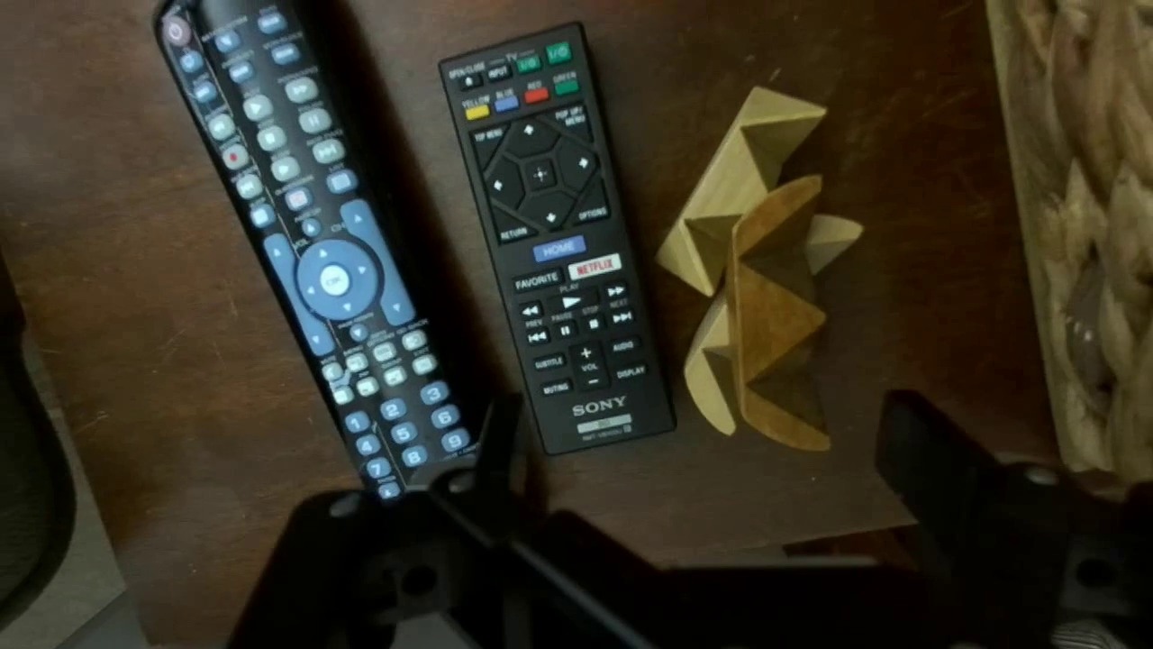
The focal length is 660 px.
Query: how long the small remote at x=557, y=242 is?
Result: close to 12.7 cm
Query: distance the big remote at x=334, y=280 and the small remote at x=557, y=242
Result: Best guess: 6.9 cm.
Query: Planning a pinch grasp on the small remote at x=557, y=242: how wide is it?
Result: Something like 4.3 cm.
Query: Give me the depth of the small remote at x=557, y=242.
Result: Looks like 20.4 cm.
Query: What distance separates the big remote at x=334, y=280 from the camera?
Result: It's 20.3 cm away.
